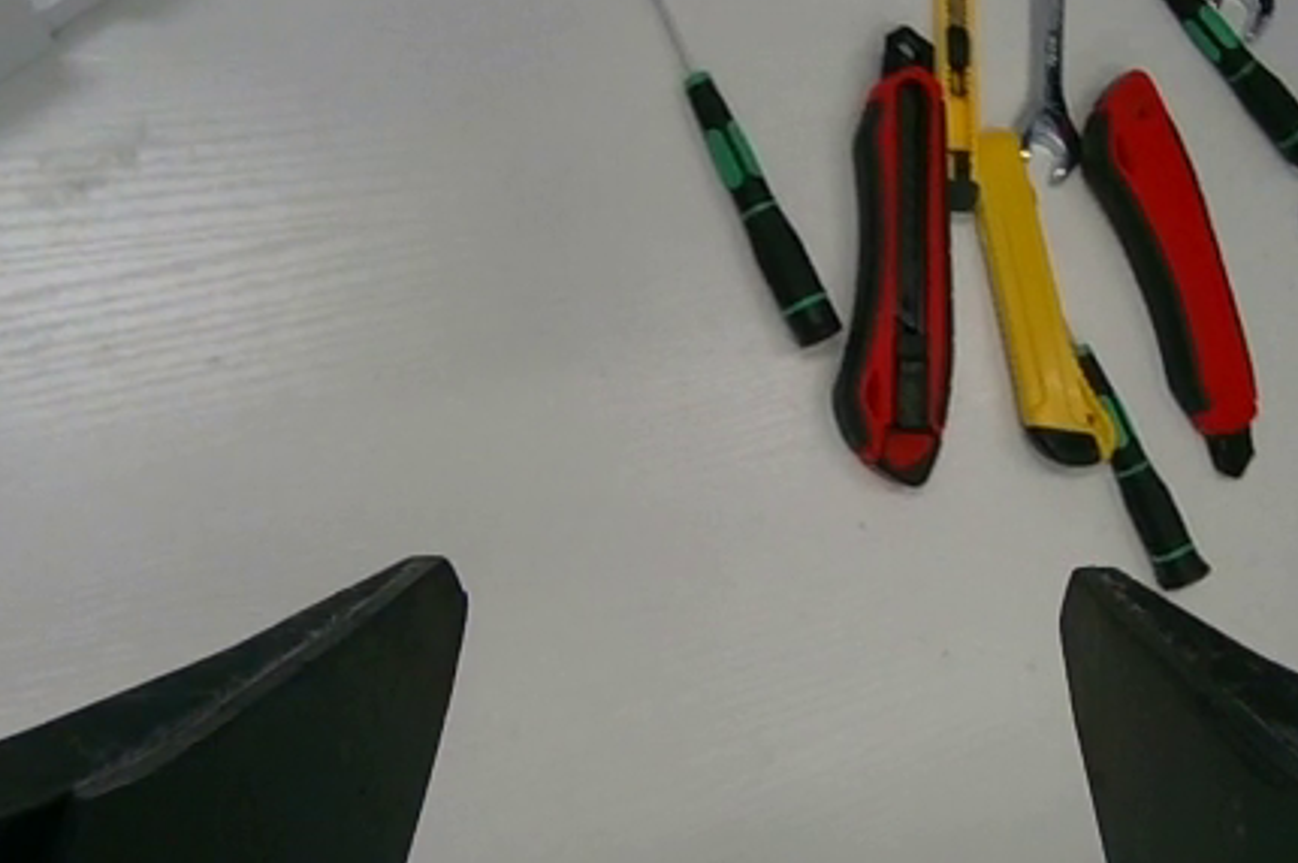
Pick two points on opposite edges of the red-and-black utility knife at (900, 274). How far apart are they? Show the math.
Real size ≈ 15.6 cm
Edge pixels: (884, 476), (921, 37)
Apparent size = √((921 − 884)² + (476 − 37)²) = 441 px
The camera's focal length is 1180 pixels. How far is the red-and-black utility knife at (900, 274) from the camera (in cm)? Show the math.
Depth = focal length × real size ÷ apparent size = 1180 × 15.6 ÷ 441 = 41.7 cm
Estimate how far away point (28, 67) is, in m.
0.32
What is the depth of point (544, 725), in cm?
36.0
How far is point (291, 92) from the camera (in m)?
0.35
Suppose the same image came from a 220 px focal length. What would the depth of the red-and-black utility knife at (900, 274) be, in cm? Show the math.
Depth = focal length × real size ÷ apparent size = 220 × 15.6 ÷ 441 = 7.8 cm
